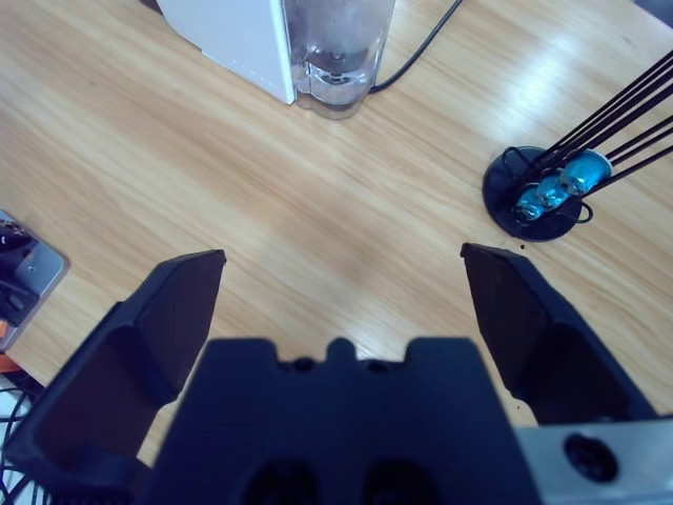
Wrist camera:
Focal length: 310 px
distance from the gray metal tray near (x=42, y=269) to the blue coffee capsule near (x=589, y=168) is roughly 50 centimetres
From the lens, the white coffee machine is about 27 centimetres away.
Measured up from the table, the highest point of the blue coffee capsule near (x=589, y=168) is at 11 centimetres.
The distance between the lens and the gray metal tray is 30 centimetres.
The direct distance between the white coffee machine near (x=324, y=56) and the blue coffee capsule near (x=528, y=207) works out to 24 centimetres.
